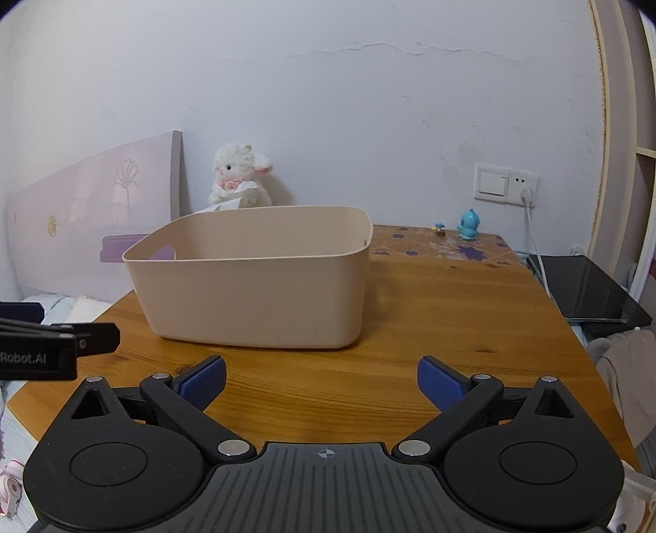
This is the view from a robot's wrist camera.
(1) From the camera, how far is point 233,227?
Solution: It's 458 millimeters away.
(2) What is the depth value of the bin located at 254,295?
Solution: About 286 millimeters.
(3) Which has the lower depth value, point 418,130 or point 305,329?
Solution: I'd say point 305,329.
